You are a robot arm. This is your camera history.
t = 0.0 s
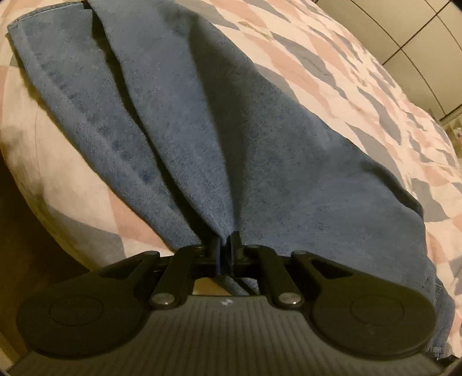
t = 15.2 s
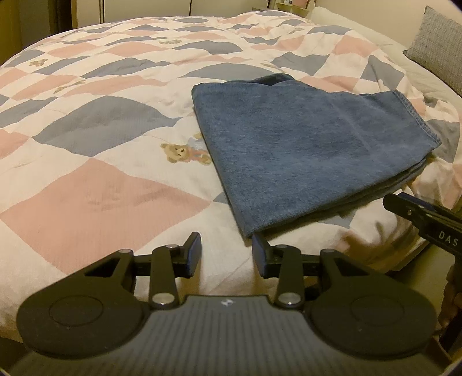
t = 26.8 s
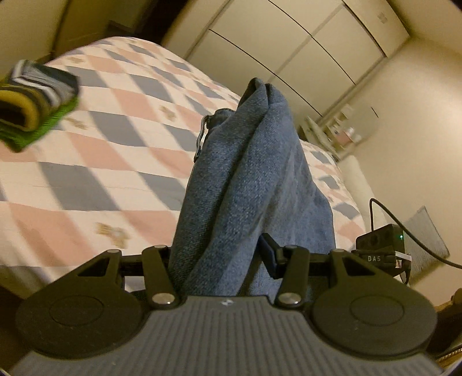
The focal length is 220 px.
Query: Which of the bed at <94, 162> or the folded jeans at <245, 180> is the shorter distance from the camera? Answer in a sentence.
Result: It looks like the folded jeans is nearer.
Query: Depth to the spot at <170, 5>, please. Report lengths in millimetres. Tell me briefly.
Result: 2457 millimetres.
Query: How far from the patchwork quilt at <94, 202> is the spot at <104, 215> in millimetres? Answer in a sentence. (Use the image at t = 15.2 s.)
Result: I get 18 millimetres.
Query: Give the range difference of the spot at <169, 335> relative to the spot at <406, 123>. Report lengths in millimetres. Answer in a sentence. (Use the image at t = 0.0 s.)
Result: That's about -532 millimetres.
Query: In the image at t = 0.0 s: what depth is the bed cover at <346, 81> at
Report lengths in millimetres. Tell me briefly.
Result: Roughly 431 millimetres from the viewpoint.
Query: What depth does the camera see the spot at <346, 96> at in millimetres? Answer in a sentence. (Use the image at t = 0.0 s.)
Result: That's 390 millimetres.
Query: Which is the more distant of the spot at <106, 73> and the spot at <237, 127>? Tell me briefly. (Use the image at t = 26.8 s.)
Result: Farther: the spot at <106, 73>
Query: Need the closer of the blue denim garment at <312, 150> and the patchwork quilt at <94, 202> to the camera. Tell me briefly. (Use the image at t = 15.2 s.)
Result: Looks like the patchwork quilt.
